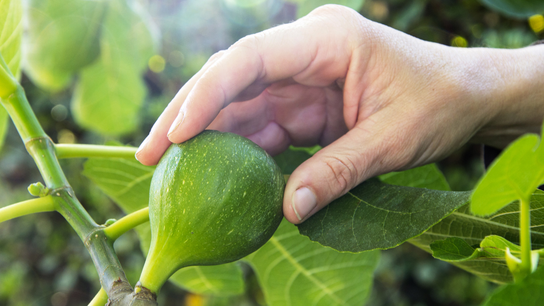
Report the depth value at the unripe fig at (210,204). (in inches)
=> 8.8 in
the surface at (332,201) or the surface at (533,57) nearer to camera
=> The surface at (332,201)
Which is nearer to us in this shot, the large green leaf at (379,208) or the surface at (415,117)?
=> The large green leaf at (379,208)
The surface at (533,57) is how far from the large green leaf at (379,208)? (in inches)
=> 7.1 in
